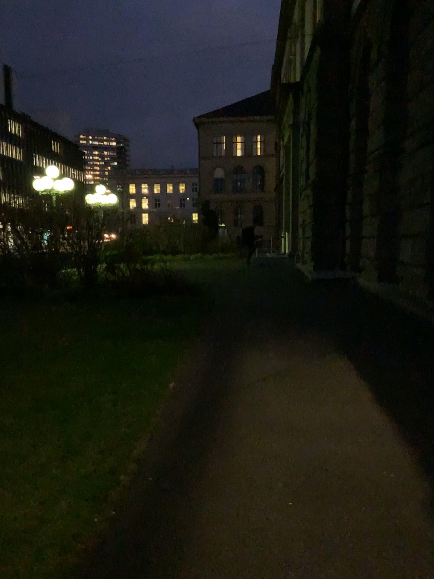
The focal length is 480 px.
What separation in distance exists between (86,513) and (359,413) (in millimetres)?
2197

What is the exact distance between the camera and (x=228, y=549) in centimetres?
226

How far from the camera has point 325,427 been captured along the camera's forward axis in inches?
139

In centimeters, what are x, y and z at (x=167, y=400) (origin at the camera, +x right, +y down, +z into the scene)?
(-43, 102, 419)

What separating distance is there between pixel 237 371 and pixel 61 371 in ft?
5.90

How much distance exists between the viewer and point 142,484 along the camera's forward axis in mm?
2824

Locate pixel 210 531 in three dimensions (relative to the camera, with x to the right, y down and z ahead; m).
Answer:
(-0.03, 1.23, 2.38)

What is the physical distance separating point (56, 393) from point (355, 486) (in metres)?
2.70

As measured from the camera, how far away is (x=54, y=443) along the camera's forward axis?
3322mm

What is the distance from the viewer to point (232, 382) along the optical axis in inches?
182

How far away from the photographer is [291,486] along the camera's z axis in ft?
9.04

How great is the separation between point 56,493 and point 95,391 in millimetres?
1686

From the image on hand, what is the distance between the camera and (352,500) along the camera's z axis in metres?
2.60

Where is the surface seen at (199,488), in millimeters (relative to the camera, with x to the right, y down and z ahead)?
(-99, 1182, 2762)

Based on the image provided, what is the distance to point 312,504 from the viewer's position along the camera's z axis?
8.44 ft

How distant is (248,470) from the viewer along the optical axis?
9.67 ft
